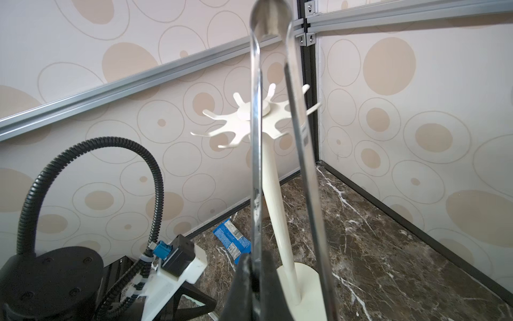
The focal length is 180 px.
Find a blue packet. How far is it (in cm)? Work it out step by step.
Location: (230, 236)
Opposite edges: (225, 247), (241, 233)
Size in the image = √((241 − 225)² + (247 − 233)²) = 21 px
Actual size ≈ 5.7 cm
Distance from the camera = focal length × actual size / size in the image = 180 × 5.7 / 21 = 48.9 cm
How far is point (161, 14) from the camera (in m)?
0.360
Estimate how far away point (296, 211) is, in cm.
54.0
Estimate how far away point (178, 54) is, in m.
0.401
